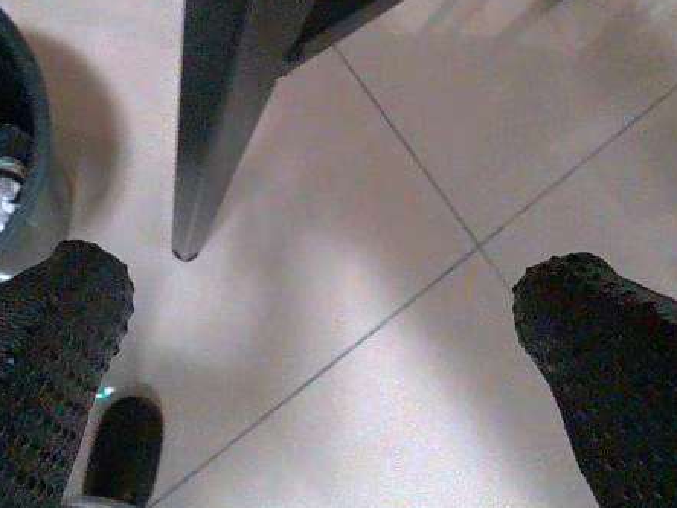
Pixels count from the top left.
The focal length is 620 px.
What's the difference between how far point [528, 220] is and how far point [635, 423] is from the camera? Give it in centimeters. Leave out the unit.
Answer:
70.5
Quick one: depth of point [574, 307]? Give it in centimeters. Leave out the unit.
Answer:
9.5
the depth at point [403, 173]? Give it in centimeters. Leave out the unit.
Answer:
73.2
Estimate the real-world distance between point [241, 501] and point [528, 220]. Give it in centimeters. Leave out the unit.
Answer:
46.9
Camera-to-point [391, 273] range? Give it in centimeters. Leave out the unit.
Answer:
71.4
Tell me the distance from the viewpoint to point [241, 501]. Give it in centimeters. Leave out the unit.
Answer:
64.0
How much distance separates the camera from point [183, 273]? Give it in centimeters. Leave out the unit.
Answer:
64.1
How far is point [391, 273] from point [183, 273]? Give it in centimeters. Leave out the unit.
Answer:
23.4
